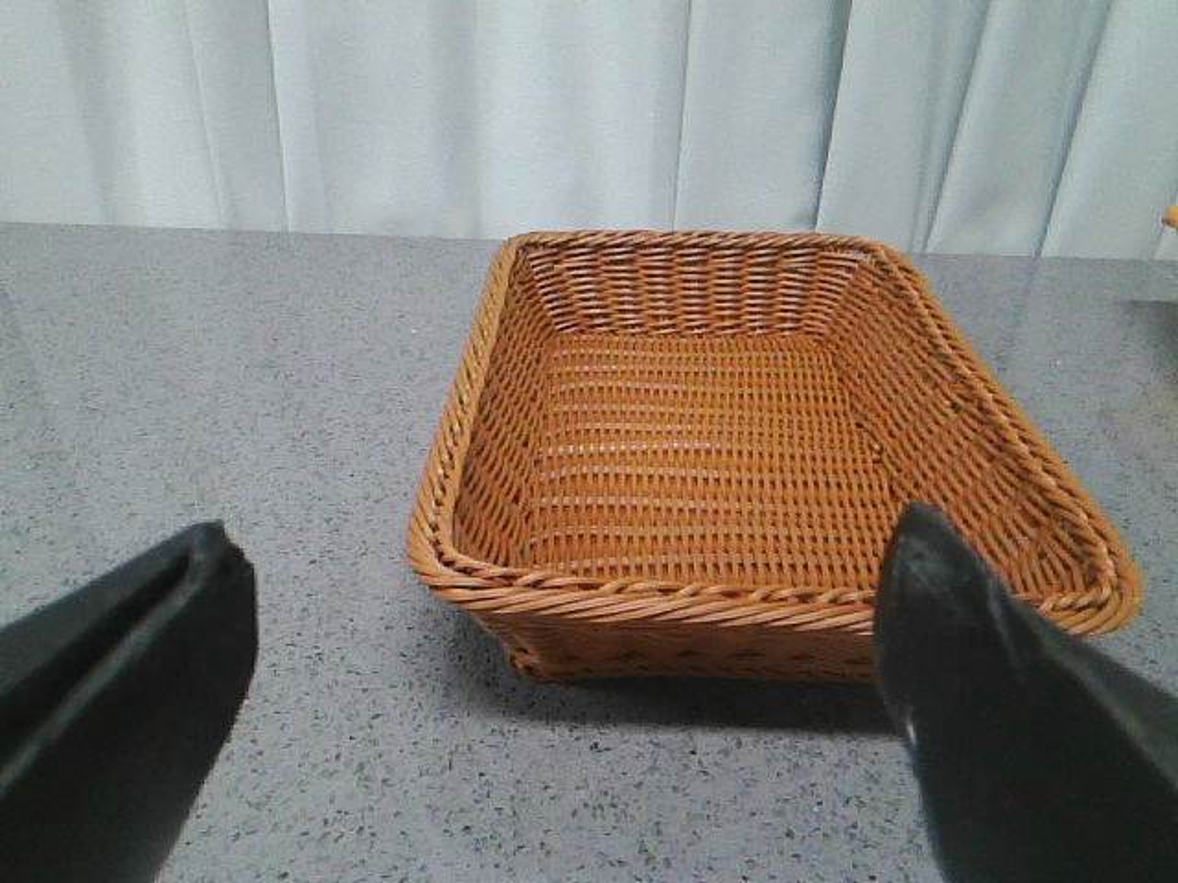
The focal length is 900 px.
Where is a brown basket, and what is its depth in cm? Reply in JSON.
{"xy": [755, 442], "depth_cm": 46.0}
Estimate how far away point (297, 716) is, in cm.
31.4
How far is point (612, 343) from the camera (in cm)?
55.5
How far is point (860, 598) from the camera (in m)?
0.277
